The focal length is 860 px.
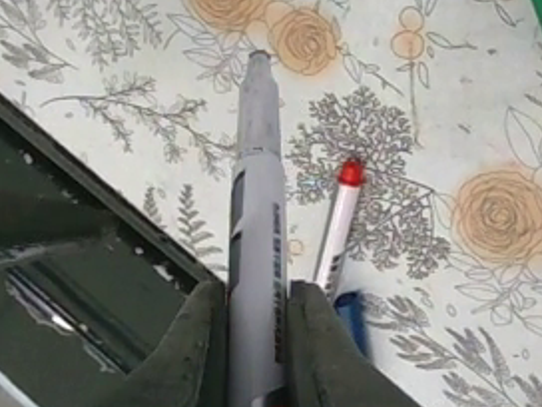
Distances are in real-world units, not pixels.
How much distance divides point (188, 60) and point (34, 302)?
0.16 meters

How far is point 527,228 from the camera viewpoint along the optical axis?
34.0 centimetres

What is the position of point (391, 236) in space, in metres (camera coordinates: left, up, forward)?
(-0.050, -0.014, 0.362)

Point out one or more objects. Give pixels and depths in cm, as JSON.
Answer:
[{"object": "grey-white marker", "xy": [258, 158], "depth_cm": 16.1}]

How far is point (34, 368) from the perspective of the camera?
1.498 feet

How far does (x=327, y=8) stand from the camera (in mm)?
343

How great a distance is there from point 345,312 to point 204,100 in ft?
0.36

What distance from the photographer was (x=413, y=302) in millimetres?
368

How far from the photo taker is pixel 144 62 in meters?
0.38

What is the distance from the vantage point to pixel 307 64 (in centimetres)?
35.3

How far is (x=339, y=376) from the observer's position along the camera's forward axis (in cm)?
9.6

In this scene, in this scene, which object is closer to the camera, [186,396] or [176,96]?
[186,396]

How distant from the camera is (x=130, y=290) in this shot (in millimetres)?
421

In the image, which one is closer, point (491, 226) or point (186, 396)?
point (186, 396)

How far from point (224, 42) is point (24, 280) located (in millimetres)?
170

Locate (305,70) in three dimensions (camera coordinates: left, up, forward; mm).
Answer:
(-14, 55, 355)

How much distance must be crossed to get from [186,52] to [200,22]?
0.01 m

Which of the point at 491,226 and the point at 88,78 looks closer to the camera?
the point at 491,226
